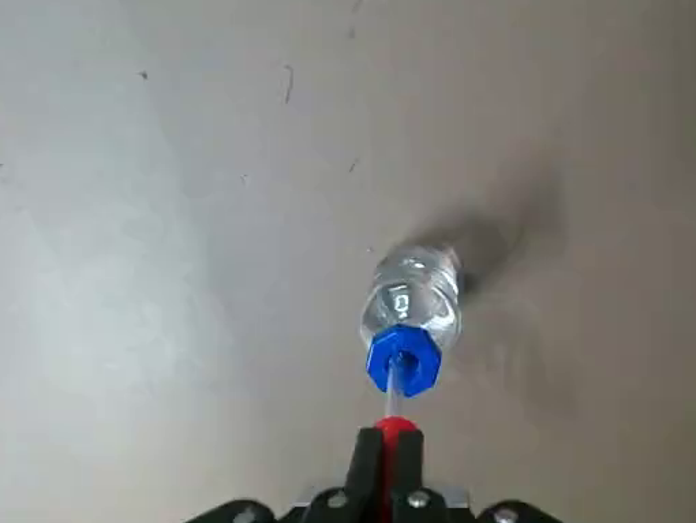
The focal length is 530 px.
[request] Robot self-check: advance 2 in in gripper direction; still short of the blue collar at [400, 359]? (yes/no)
[reply] Yes
[request] Give the up/down error between the gripper's forward axis and the blue collar at [400, 359], measured in the wrist camera view.
[reply] Up by 0.1 in
